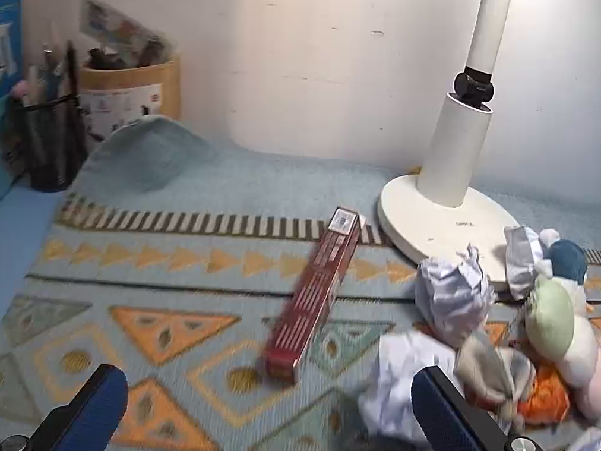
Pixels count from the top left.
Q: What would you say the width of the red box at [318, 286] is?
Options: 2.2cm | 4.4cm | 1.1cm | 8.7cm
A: 2.2cm
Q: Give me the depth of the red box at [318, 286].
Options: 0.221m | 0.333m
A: 0.221m
